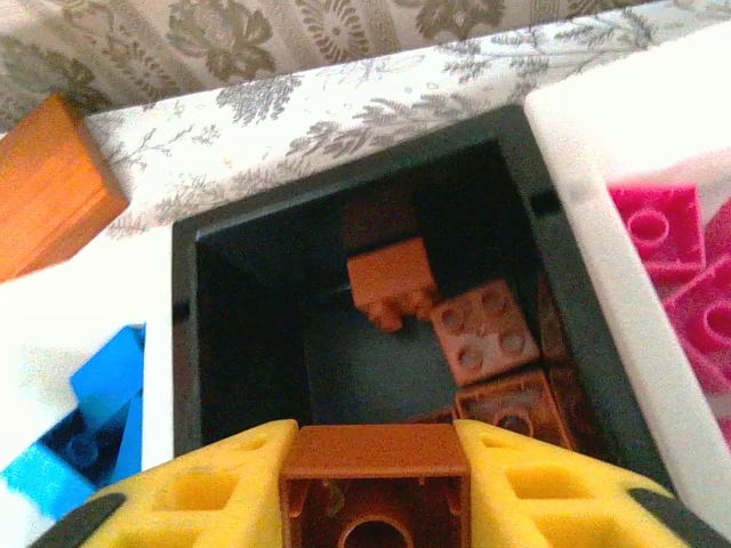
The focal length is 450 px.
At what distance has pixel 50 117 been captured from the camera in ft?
1.00

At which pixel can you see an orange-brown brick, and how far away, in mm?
(375, 451), 78 mm

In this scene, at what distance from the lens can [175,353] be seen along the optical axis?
13.6cm

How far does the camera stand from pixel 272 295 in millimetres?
188

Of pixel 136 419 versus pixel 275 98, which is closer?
pixel 136 419

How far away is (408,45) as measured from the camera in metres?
0.27

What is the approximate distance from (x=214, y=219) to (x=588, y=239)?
113 mm

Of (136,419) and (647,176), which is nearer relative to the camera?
(647,176)

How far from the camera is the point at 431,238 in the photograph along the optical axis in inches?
6.88

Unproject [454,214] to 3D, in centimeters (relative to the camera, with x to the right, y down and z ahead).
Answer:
(3.0, -2.1, 16.0)

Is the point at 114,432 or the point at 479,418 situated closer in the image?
the point at 479,418

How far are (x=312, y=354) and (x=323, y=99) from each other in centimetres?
14.7

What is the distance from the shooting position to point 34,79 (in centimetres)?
31.7

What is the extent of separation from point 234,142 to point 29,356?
0.15 metres

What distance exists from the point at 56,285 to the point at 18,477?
2.94 inches

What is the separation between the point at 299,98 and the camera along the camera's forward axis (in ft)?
0.86

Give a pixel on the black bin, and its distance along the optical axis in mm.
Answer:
(246, 343), 158 mm

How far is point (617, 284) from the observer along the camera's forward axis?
10.4 centimetres

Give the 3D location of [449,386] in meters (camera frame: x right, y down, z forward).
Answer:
(0.033, 0.046, 0.180)
